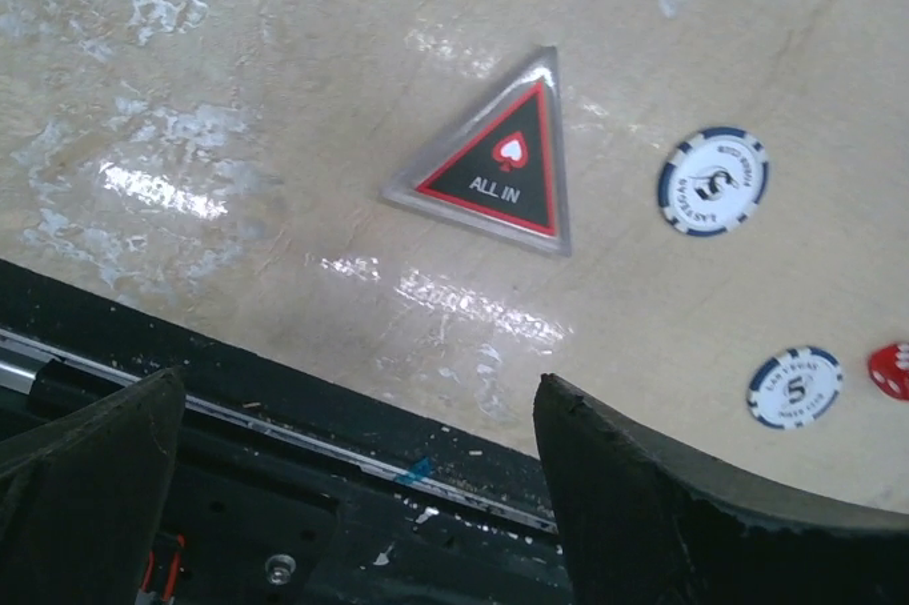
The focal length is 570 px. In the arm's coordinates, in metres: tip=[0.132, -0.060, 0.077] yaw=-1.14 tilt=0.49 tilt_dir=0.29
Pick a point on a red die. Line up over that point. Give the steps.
Red die: pixel (905, 365)
Spot straight below the gripper: (353, 289)
Offset right in the image ≈ 0.223 m
Offset up in the image ≈ -0.033 m
Image right, in the arm's axes = (cos(yaw), sin(yaw)) = (cos(-1.14), sin(-1.14)) = (0.418, -0.909)
Image up, in the arm's axes = (-sin(yaw), cos(yaw)) = (0.909, 0.418)
Move = offset right × image right + offset up × image up = 0.223 × (0.418, -0.909) + (-0.033) × (0.909, 0.418) = (0.063, -0.217) m
Target = tip + move = (0.132, -0.060) + (0.063, -0.217) = (0.195, -0.277) m
Length of the move = √(0.063² + (-0.217)²) = 0.226 m
Already lined up (within 0.02 m)? 0.226 ≥ 0.02, so no
